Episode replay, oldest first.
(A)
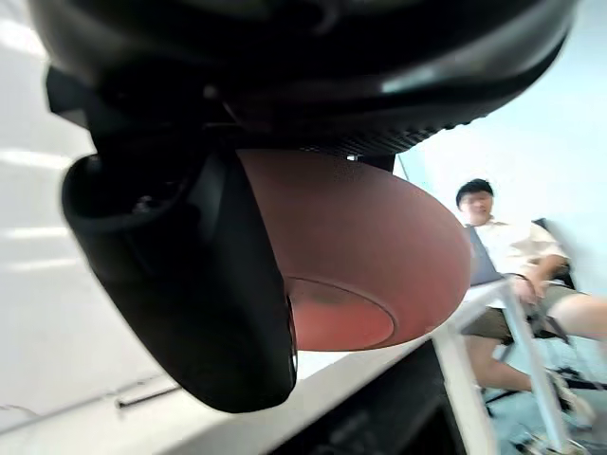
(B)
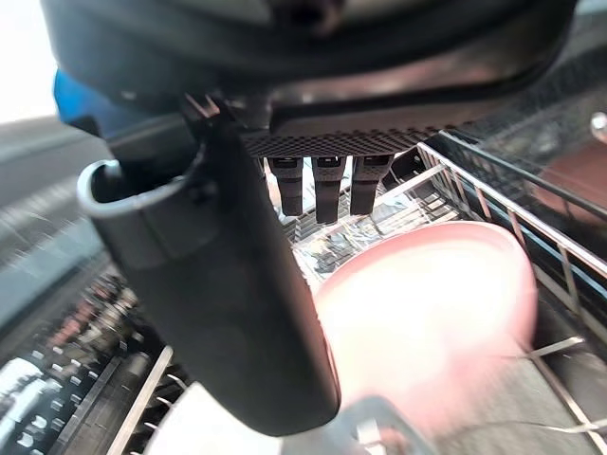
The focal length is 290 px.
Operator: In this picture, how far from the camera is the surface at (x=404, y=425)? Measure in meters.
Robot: 0.151 m
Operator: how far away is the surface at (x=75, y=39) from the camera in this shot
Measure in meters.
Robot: 0.040 m
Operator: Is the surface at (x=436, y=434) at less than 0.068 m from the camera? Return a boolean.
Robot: false
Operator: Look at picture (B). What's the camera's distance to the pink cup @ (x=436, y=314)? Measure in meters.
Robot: 0.214 m
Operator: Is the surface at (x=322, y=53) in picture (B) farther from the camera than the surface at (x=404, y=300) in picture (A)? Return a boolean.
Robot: false
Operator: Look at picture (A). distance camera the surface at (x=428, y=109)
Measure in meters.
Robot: 0.055 m
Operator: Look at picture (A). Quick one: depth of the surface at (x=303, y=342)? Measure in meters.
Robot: 0.153 m
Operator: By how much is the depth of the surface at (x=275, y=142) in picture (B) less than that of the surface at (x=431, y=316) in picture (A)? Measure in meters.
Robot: 0.033 m
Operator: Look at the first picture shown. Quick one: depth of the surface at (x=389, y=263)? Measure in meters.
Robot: 0.086 m
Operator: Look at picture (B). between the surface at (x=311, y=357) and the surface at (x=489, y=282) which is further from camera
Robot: the surface at (x=489, y=282)
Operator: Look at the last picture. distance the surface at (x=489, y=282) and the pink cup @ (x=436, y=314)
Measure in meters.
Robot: 0.043 m
